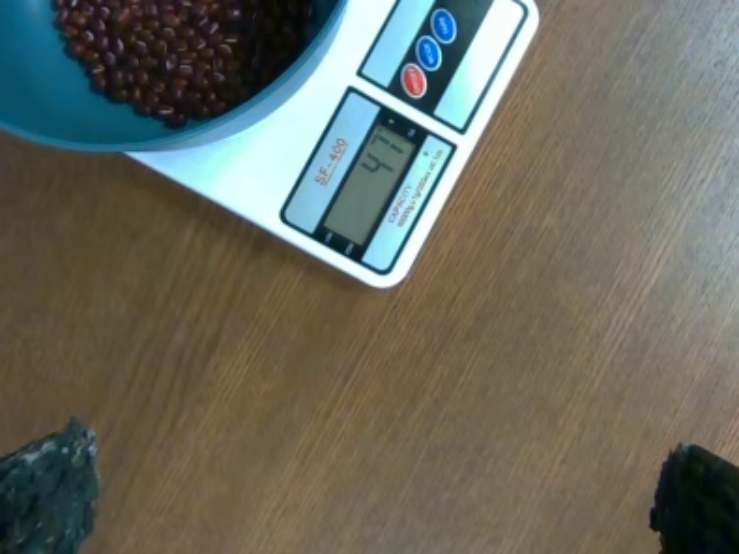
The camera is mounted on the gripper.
Please tell me the depth of the scale at (384, 182) as seen from the camera. A rough figure will do.
Answer: 27cm.
The surface at (73, 154) vs the surface at (266, 66), which is nearer the lens?
Answer: The surface at (266, 66).
distance camera the surface at (687, 40)
A rough figure will do.
Answer: 29cm.
Distance of the scale at (384, 182) relative to the surface at (728, 382)? A rough figure will do.
Answer: 19cm.
In this picture, how far from the camera is the surface at (528, 229)? A rough figure will do.
Answer: 29cm.
What's the distance to the surface at (689, 408) from the camera position? A rough figure will do.
Answer: 28cm.
